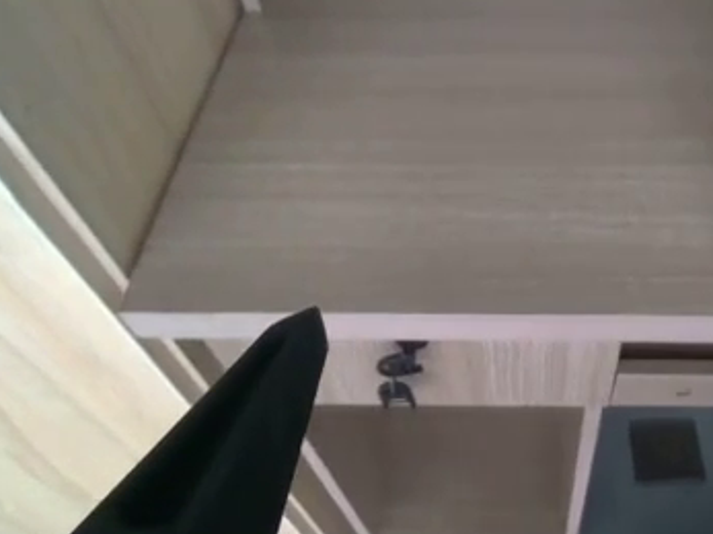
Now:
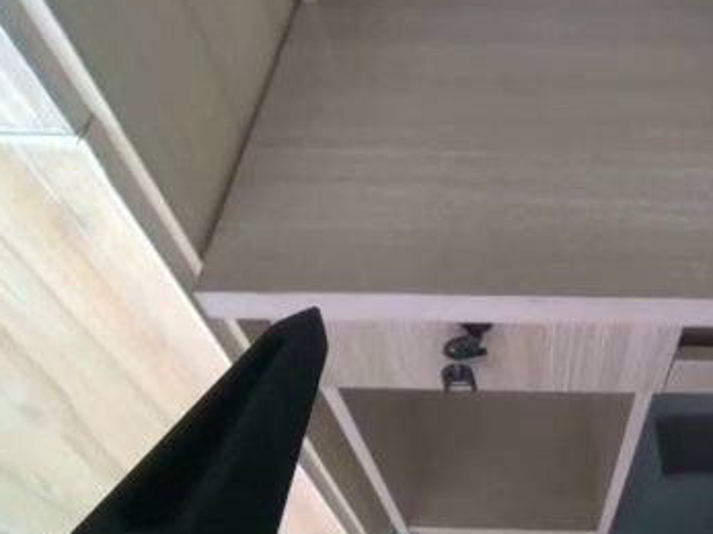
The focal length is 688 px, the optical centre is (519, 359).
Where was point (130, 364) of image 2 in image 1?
[67, 383]
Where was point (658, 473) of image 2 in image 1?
[631, 481]
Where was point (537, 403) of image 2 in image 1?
[507, 411]
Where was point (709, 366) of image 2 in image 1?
[654, 379]
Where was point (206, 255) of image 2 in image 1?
[133, 275]
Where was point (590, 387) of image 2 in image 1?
[536, 401]
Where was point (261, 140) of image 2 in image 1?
[196, 155]
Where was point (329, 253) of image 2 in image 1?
[258, 271]
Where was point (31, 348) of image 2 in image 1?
out of view
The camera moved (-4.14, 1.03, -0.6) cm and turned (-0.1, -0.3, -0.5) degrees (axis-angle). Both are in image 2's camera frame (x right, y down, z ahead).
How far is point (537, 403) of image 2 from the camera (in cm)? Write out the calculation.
In image 1: (507, 411)
Lens distortion: small
With the camera's turn undone = (507, 411) rotated by (0.1, 0.3, 0.5) degrees = (510, 410)
Disparity in x = 510 - 537 = -27 px
Pixels from centre = 510 - 519 = -9 px
Depth = (focal length × move right - pixels from centre × move ahead) / disparity = (688 × (-4.14) - (-9) × (-0.6)) / (-27) = (-2848.32 - 5.4) / (-27) = -2853.72 / (-27) = 105.7 cm
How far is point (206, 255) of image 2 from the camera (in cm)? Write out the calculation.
In image 1: (133, 275)
Lens distortion: small
With the camera's turn undone = (133, 275) rotated by (0.1, 0.3, 0.5) degrees = (138, 271)
Disparity in x = 138 - 206 = -68 px
Pixels from centre = 138 - 519 = -381 px
Depth = (focal length × move right - pixels from centre × move ahead) / disparity = (688 × (-4.14) - (-381) × (-0.6)) / (-68) = (-2848.32 - 228.6) / (-68) = -3076.92 / (-68) = 45.2 cm
